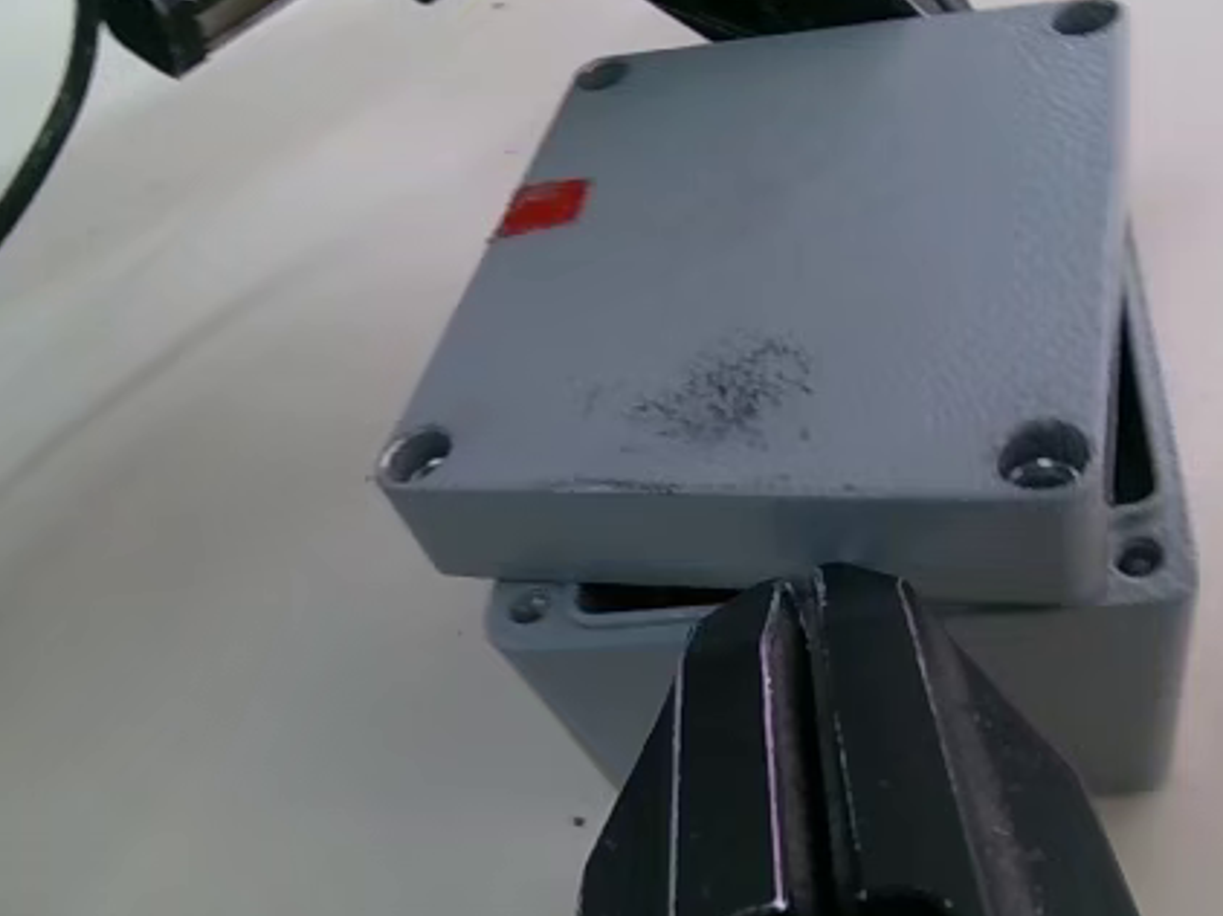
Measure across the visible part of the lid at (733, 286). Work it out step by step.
Actual size ≈ 6.7 cm
Opposite edges: (478, 274), (1123, 306)
Size in the image = √((1123 − 478)² + (306 − 274)²) = 646 px
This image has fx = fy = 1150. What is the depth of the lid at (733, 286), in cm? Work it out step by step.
Distance = focal length × actual size ÷ size in the image = 1150 × 6.7 ÷ 646 = 11.9 cm
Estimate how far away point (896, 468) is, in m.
0.094
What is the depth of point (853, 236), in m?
0.114
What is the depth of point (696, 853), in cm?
6.5
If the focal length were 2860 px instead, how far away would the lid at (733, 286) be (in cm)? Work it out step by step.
Distance = focal length × actual size ÷ size in the image = 2860 × 6.7 ÷ 646 = 29.7 cm
